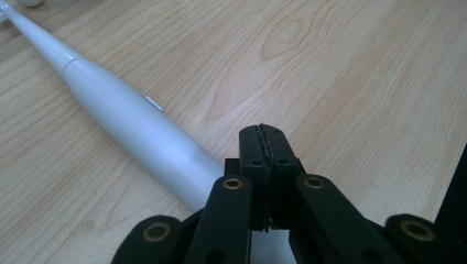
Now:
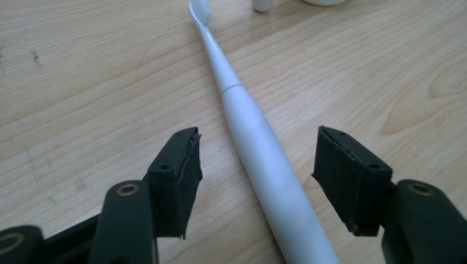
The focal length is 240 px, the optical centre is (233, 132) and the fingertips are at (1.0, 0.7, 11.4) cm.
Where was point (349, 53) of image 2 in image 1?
[160, 32]
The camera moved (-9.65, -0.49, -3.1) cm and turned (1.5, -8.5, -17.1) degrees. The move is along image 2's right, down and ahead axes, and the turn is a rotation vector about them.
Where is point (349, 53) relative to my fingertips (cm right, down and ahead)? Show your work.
Same point in image 1: (160, 32)
Lens distortion: small
Corrected for the turn = (160, 32) rotated by (-1.5, 8.5, 17.1) degrees = (228, 30)
Parallax in x = 228 − 349 = -121 px
Pixels from centre = 228 − 233 = -5 px
Depth = (focal length × move right − pixels from centre × move ahead) ÷ parallax = (240 × (-9.65) − (-5) × (-3.1)) ÷ (-121) = (-2316 − 15.5) ÷ (-121) = -2331.5 ÷ (-121) = 19.3 cm
Right of the camera = (x − centre x) × depth ÷ focal length = (349 − 233) × 19.3 ÷ 240 = 9.3 cm
Down from the camera = (y − centre y) × depth ÷ focal length = (53 − 132) × 19.3 ÷ 240 = -6.4 cm
From the fingertips = (right, down, depth) − fingertips = (9.3, -6.4, 19.3) − (1.0, 0.7, 11.4) = (8.3, -7.1, 7.9) cm
If I closed now, would that point be between the fingertips? no
